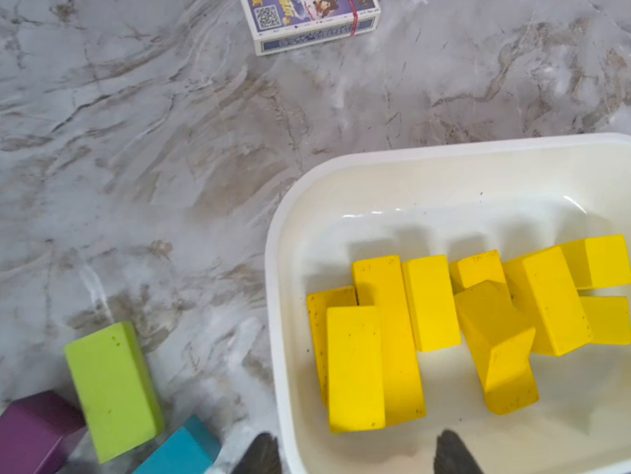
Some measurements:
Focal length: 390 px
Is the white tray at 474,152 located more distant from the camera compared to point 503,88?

Nope

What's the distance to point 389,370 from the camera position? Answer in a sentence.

Along the camera's viewing axis, point 389,370 is 21.5 centimetres out.

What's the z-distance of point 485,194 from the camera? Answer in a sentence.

Point 485,194 is at a depth of 24.5 centimetres.

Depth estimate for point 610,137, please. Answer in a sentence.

The range from the camera to point 610,137 is 19.5 centimetres.

